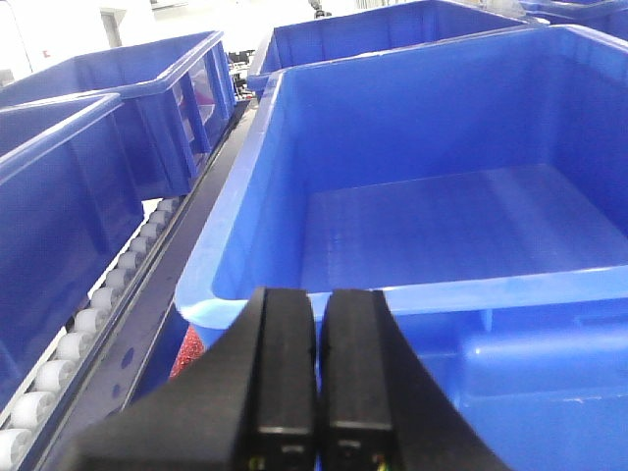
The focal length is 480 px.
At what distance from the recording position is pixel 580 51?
467mm

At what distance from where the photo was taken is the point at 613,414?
192 millimetres

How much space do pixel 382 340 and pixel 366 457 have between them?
0.028 metres

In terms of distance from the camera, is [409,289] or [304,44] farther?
[304,44]

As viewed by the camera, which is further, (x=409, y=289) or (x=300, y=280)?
(x=300, y=280)

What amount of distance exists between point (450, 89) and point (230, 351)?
1.684 feet

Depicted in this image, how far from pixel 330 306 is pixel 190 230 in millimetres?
547

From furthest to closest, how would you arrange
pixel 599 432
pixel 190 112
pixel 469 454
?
pixel 190 112 > pixel 599 432 > pixel 469 454

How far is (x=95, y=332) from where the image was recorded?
0.474 metres

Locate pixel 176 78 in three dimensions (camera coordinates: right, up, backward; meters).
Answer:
(-0.167, 0.180, -0.643)

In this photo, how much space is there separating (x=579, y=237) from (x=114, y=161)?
0.501 m

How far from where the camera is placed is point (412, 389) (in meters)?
0.085

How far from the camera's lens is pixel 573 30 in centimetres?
47.8

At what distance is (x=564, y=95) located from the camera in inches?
20.03

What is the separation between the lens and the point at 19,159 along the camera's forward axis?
0.413 metres

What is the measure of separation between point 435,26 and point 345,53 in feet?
0.564

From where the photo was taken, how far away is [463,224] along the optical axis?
49.9cm

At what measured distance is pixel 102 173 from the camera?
552 mm

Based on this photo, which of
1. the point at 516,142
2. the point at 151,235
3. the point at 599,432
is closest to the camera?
the point at 599,432

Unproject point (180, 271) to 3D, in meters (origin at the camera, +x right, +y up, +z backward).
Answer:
(-0.140, -0.066, -0.554)

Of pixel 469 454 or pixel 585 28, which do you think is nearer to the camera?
pixel 469 454

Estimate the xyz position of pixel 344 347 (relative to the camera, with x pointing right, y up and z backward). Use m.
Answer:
(0.009, -0.027, -0.098)
